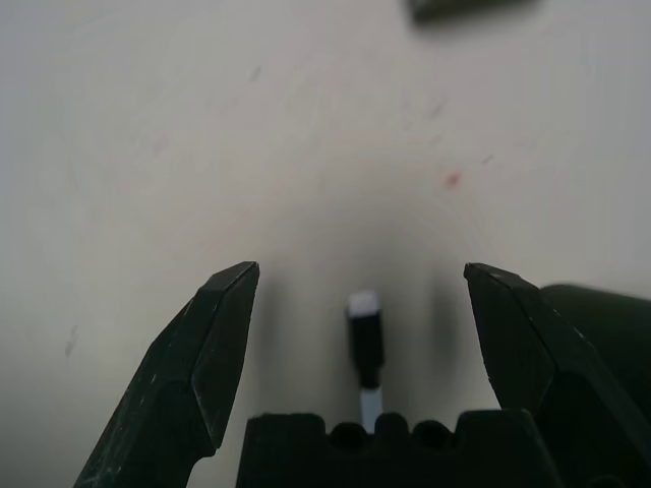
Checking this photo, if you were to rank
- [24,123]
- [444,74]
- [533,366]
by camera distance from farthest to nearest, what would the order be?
[444,74], [24,123], [533,366]

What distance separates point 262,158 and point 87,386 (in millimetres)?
108

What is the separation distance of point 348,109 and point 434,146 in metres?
0.038

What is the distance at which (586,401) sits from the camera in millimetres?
72

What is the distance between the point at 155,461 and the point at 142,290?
9.3cm

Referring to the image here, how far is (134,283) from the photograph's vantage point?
0.481 ft

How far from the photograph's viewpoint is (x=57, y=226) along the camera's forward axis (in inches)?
5.49

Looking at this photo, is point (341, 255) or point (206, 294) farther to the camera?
point (341, 255)

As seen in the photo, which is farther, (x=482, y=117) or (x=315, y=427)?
(x=482, y=117)

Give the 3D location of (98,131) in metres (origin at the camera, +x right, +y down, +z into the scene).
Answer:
(-0.078, -0.038, 0.138)

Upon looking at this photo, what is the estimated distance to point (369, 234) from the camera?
16.1 centimetres

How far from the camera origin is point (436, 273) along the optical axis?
0.553 feet

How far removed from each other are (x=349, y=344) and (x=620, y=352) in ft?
0.304

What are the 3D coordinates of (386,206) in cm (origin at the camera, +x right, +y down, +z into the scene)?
(2.6, -1.4, 16.1)

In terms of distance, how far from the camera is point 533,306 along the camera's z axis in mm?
93

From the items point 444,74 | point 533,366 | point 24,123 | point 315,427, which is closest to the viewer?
point 315,427

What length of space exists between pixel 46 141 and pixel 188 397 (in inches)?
4.45

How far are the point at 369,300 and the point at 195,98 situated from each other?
10.1cm

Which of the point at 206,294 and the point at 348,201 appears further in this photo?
the point at 348,201

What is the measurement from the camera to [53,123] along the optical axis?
135mm

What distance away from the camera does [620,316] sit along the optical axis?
134 millimetres

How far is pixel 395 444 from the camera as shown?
0.058m

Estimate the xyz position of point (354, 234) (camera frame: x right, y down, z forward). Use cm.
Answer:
(1.3, -0.3, 16.0)
